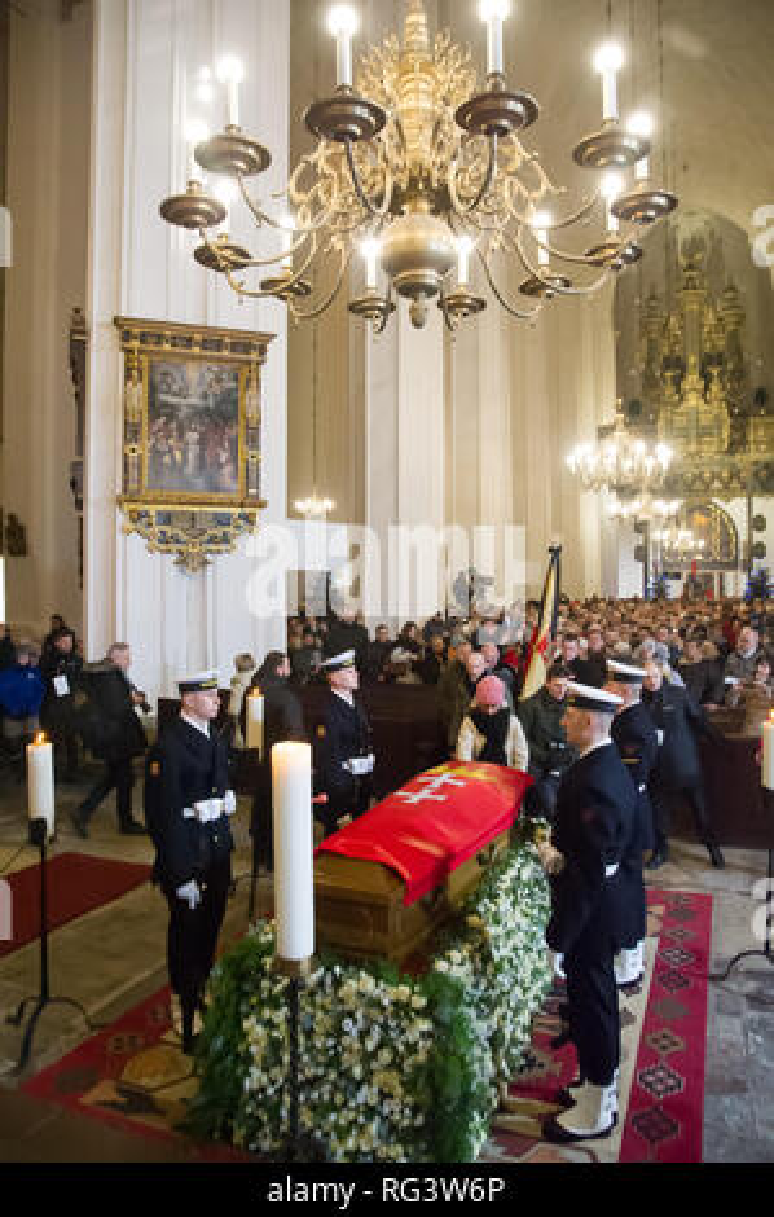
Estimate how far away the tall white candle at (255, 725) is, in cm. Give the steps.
Opposite edges: (258, 689), (258, 754)
Actual size ≈ 39.6 cm
Size in pixels = 754 − 689 = 65 px
Focal length ≈ 790 px
Distance = focal length × actual size ÷ size in pixels = 790 × 39.6 ÷ 65 = 481.3 cm
